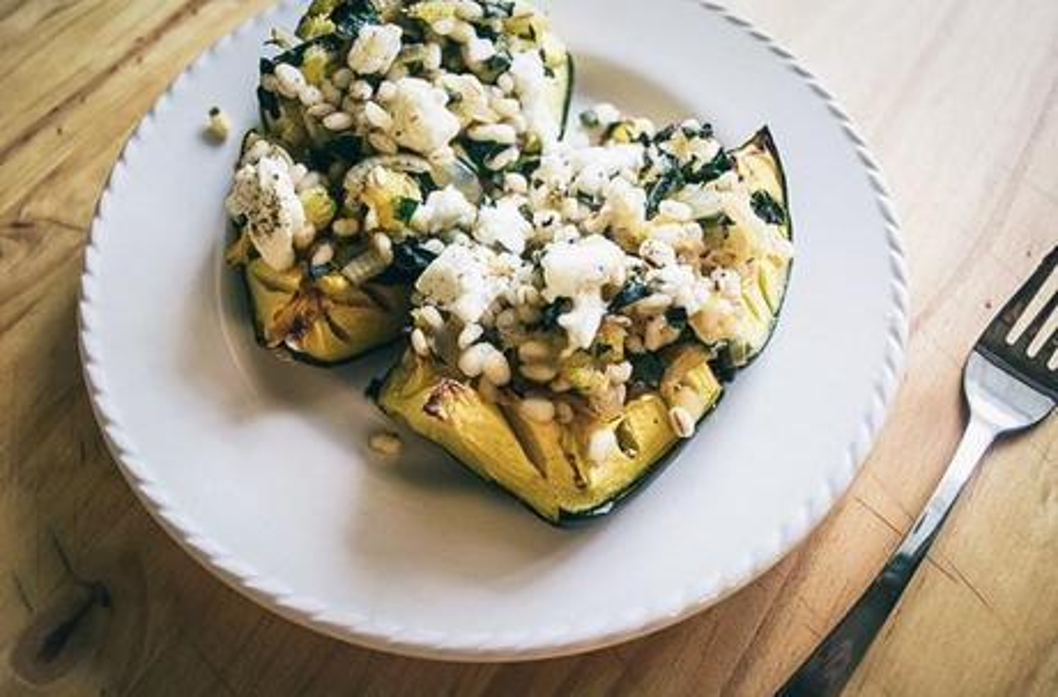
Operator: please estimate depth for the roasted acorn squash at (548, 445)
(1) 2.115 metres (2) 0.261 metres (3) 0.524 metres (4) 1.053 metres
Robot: (3) 0.524 metres
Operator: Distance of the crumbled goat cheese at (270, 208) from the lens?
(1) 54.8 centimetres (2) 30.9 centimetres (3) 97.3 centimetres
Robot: (1) 54.8 centimetres
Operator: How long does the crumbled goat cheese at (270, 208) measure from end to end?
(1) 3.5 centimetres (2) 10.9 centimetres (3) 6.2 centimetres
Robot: (1) 3.5 centimetres
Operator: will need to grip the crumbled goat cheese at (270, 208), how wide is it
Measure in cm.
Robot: 2.2 centimetres
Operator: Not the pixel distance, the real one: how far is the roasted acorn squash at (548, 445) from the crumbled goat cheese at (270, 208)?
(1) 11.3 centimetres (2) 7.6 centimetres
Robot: (1) 11.3 centimetres
